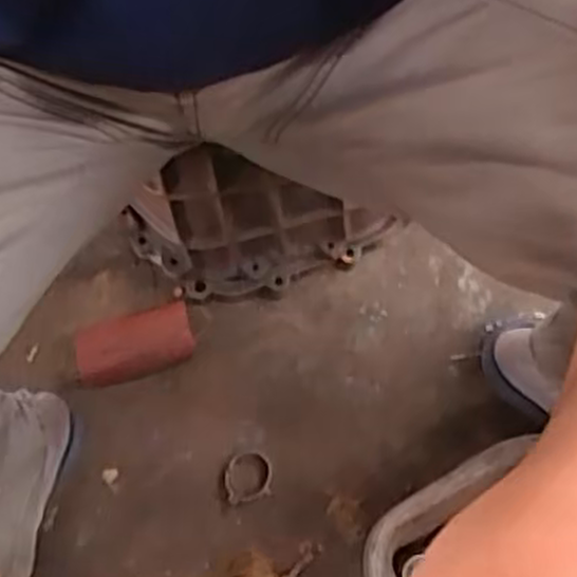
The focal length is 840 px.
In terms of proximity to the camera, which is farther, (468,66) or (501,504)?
(468,66)

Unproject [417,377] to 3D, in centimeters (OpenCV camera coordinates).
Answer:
(11.9, 8.2, 77.2)

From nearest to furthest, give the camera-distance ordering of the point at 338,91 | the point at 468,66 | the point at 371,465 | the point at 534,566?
the point at 534,566 < the point at 468,66 < the point at 338,91 < the point at 371,465

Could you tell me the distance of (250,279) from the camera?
0.775m

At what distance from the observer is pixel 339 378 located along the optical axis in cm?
77.2

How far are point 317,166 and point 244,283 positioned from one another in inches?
12.33

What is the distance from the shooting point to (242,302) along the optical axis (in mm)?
795

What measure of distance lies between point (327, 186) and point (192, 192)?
191 mm

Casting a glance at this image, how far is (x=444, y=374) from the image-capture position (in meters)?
0.771

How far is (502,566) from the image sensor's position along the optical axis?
19.3 cm

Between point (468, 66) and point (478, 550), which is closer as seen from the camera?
point (478, 550)

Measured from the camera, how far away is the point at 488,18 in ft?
1.237

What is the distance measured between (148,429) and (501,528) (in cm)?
59.5

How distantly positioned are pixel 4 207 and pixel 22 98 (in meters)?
0.058

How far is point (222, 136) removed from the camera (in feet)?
1.569

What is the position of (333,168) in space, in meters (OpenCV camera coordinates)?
(0.025, -0.068, 0.471)

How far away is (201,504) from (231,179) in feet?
0.962

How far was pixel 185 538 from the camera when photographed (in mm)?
733

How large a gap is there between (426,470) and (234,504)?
6.69 inches

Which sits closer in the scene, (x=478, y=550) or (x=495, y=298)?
(x=478, y=550)

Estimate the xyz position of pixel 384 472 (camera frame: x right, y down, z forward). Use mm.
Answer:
(85, 162, 744)

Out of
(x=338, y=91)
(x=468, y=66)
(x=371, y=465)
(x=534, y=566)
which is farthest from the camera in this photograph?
(x=371, y=465)

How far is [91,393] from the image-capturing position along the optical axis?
771 millimetres
